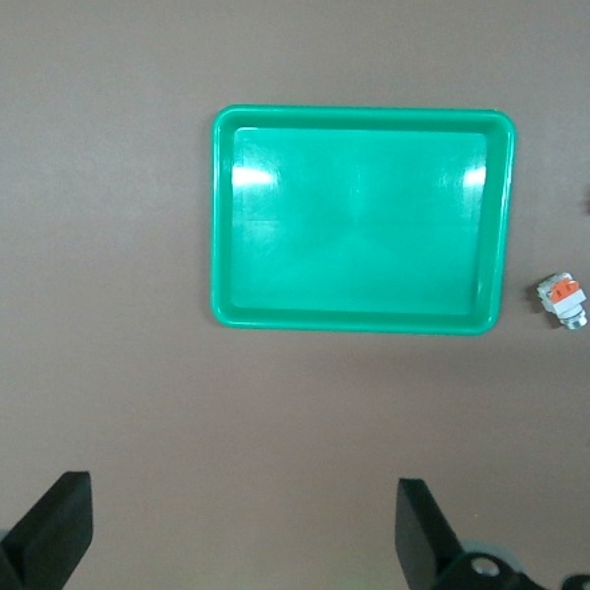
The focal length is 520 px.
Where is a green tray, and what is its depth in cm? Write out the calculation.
Position in the image: (360, 218)
Endpoints: (213, 217), (506, 222)
Size in the image = sqrt((506 - 213)^2 + (222 - 217)^2) = 293 px
Physical size: about 33.4 cm
Depth = focal length * physical size / size in the image = 520 * 33.4 / 293 = 59.3 cm
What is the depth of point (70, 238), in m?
0.63
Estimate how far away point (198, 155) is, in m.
0.61
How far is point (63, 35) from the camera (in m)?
0.59
